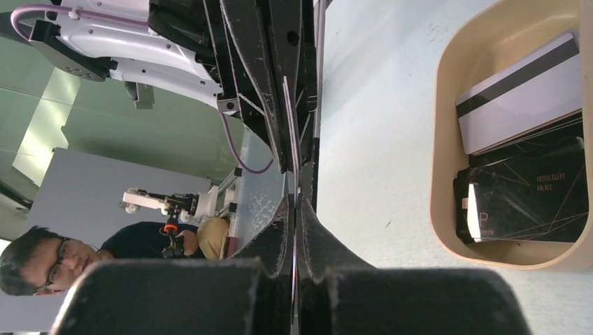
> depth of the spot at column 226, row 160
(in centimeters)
Approximately 215.6 centimeters
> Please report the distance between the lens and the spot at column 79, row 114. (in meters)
Approximately 1.763 meters
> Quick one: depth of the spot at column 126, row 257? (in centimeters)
Approximately 106.1 centimeters
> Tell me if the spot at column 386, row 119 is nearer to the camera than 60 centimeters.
Yes
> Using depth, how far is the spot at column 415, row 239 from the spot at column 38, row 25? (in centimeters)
Approximately 48.3 centimeters
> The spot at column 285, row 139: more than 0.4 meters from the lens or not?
No
